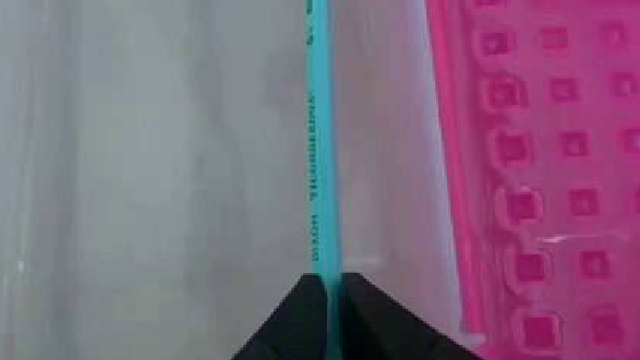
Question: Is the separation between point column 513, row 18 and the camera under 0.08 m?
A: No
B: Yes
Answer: A

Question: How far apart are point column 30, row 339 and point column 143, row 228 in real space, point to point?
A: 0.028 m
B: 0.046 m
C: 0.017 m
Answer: B

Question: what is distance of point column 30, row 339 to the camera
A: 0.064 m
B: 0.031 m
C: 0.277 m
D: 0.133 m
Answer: D

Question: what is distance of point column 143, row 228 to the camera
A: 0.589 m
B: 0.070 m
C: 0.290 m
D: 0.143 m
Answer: D

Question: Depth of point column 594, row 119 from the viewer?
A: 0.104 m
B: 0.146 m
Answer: B

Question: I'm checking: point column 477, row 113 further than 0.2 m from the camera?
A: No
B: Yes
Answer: A

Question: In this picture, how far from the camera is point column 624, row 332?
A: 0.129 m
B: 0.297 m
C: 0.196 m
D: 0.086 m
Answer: A

